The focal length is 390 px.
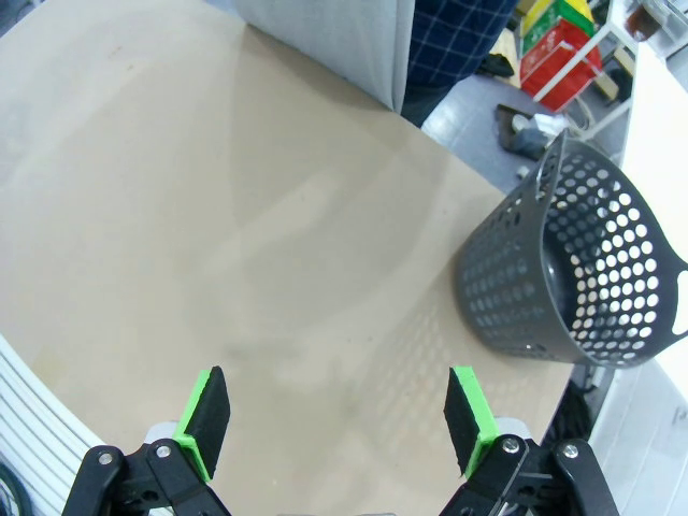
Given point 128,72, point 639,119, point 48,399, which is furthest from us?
point 639,119

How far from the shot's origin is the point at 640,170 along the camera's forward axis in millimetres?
698

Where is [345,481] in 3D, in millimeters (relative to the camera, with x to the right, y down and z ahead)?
(2, 249, 417)

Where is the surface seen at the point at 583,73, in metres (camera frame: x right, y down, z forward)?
(1.252, -1.031, 1.591)

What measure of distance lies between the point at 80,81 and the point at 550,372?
0.84 m

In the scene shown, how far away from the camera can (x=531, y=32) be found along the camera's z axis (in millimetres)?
1845

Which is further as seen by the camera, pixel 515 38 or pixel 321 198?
pixel 515 38

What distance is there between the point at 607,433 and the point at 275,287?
165.2 cm

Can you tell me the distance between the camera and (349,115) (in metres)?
0.53

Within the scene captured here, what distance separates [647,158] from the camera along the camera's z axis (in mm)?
724

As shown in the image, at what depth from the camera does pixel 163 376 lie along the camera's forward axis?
0.40m

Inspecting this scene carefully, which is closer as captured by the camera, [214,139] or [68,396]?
[68,396]

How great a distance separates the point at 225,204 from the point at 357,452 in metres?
0.34

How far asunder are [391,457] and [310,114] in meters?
0.47

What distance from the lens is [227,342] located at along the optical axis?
42.6 centimetres

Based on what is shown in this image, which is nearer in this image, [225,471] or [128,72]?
[225,471]

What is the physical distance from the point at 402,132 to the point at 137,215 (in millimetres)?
382

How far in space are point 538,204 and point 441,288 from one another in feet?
0.69

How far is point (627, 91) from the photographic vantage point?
2028 millimetres

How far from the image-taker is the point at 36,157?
1.362ft

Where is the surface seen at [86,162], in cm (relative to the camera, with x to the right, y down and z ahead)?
(-34.6, -14.5, 43.2)

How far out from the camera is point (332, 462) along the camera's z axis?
0.42 metres

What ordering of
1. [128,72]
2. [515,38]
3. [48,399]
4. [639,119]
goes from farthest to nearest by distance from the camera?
[515,38] → [639,119] → [128,72] → [48,399]
